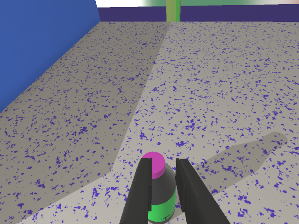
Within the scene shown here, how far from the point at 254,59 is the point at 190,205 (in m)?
0.675

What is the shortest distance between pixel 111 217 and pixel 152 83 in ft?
1.255

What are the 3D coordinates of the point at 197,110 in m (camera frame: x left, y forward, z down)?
(-0.123, 0.492, -0.004)

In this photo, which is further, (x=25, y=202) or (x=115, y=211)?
(x=25, y=202)

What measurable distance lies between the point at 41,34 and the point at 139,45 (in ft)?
1.165

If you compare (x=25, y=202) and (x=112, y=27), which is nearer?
(x=25, y=202)

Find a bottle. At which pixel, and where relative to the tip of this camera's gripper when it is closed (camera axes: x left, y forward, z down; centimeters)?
(162, 190), offset (-0.5, 9.5, 5.5)

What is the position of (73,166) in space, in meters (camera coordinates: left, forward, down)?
(0.159, 0.402, 0.115)

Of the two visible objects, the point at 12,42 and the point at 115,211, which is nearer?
the point at 115,211

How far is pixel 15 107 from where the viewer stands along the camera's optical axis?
0.558 meters

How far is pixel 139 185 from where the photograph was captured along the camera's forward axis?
101 millimetres

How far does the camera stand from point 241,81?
0.564m

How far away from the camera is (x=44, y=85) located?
632mm

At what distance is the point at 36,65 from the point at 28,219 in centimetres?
50.3

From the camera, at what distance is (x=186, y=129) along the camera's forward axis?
45.0 centimetres

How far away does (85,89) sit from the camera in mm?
595

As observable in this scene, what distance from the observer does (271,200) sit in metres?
0.325

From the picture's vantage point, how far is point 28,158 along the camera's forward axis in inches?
16.79
